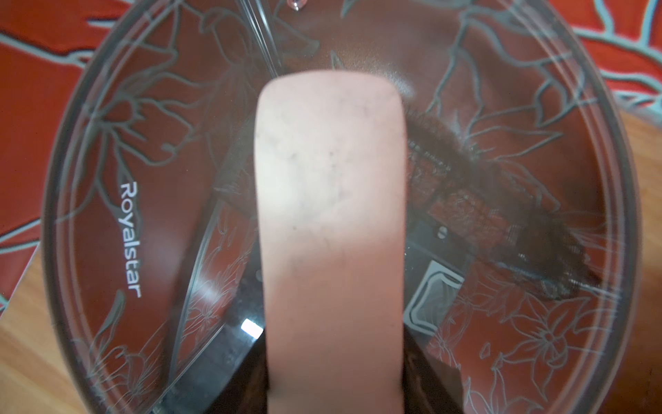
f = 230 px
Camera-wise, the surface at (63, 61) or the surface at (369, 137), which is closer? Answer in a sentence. The surface at (369, 137) is the nearer one.
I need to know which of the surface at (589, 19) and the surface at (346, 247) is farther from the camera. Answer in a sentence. That would be the surface at (589, 19).
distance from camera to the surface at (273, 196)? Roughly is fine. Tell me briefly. Close to 7 centimetres.
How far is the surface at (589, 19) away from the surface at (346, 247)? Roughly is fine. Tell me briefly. Around 29 centimetres.
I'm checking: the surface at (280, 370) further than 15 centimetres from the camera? No.
